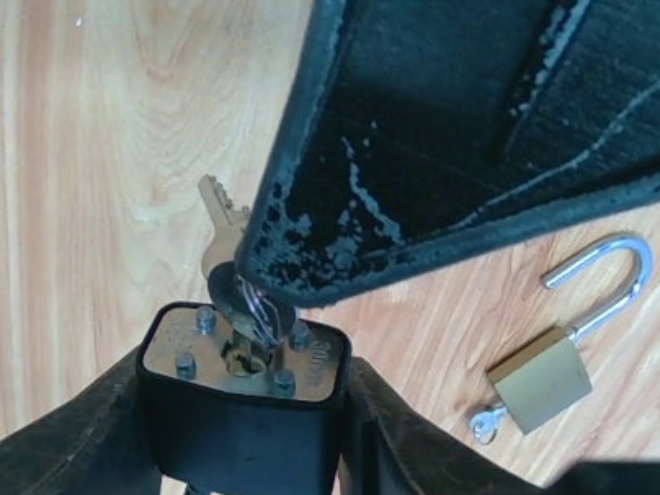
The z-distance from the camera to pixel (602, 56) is 7 cm.
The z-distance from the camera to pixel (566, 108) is 7 cm.
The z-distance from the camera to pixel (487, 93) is 7 cm.
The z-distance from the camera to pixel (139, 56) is 23 cm.
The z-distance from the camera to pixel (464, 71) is 7 cm.
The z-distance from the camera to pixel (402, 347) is 37 cm.
